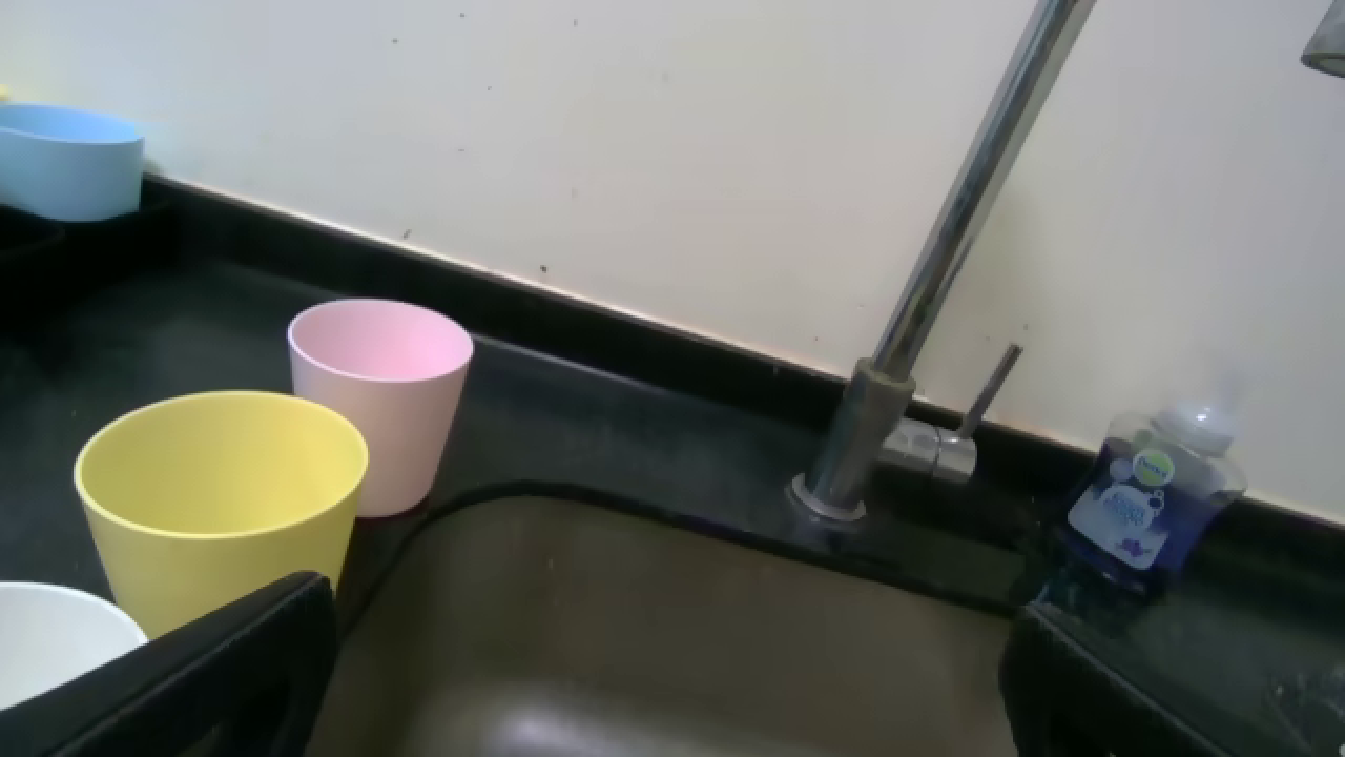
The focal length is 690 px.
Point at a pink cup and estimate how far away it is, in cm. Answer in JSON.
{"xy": [381, 354], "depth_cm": 33.8}
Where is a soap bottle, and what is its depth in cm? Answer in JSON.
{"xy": [1161, 484], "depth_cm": 46.3}
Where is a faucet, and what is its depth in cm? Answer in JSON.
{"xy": [875, 434], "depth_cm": 42.4}
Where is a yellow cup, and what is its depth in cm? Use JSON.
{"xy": [221, 472], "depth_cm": 25.2}
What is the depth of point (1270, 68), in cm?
43.8
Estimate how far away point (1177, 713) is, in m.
0.07
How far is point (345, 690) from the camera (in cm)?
27.6
